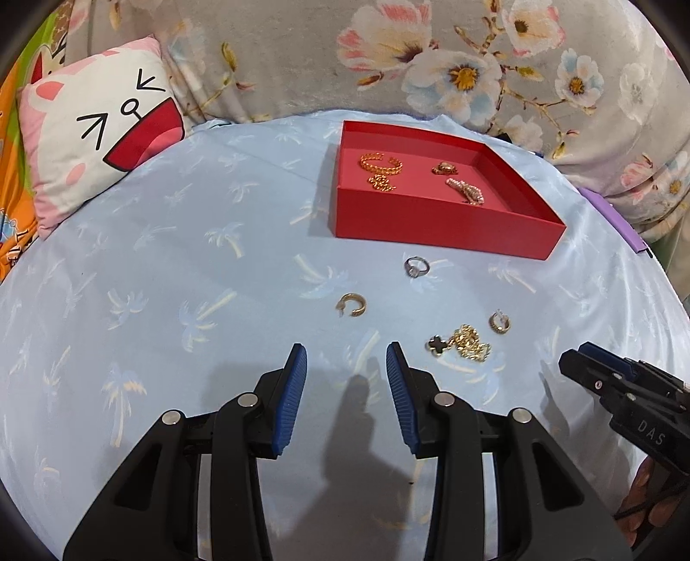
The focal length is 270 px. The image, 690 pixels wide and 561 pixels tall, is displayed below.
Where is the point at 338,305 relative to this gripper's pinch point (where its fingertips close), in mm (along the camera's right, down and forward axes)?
(-4, -18, 47)

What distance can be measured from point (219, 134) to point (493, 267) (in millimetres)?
473

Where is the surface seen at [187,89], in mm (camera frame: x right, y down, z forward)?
(-350, -422, 396)

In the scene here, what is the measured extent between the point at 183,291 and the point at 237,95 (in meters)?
0.484

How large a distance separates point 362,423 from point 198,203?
27.5 cm

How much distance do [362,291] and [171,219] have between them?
21.7cm

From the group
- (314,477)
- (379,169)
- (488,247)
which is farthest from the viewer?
(379,169)

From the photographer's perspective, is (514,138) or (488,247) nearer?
(488,247)

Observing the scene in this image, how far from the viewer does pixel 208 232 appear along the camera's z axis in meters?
0.224

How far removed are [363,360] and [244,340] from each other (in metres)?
0.073

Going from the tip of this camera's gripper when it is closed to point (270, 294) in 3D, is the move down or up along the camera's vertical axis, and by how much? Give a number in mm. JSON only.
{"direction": "up", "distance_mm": 25}

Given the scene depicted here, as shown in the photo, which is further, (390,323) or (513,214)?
(513,214)

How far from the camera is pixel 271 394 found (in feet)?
0.250

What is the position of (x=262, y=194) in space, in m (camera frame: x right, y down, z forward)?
(-0.092, -0.095, 0.275)

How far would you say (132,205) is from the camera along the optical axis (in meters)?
0.256

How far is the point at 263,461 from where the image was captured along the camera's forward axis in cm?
10.6

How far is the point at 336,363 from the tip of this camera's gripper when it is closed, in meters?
0.023

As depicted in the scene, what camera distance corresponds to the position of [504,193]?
12.61 inches

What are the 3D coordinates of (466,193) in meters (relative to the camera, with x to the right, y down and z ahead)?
(0.156, -0.113, 0.305)

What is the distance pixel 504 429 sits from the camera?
0.201 feet

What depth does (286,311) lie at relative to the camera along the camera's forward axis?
0.171m

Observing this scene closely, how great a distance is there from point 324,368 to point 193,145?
42.8 cm

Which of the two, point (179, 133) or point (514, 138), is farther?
point (514, 138)

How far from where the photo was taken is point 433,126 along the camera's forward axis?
1.504 feet

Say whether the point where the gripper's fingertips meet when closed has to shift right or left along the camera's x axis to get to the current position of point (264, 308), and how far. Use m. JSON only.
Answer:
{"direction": "left", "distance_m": 0.054}

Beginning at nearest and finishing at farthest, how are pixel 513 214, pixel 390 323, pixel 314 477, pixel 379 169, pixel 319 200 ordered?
pixel 314 477, pixel 390 323, pixel 513 214, pixel 319 200, pixel 379 169

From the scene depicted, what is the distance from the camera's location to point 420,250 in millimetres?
226
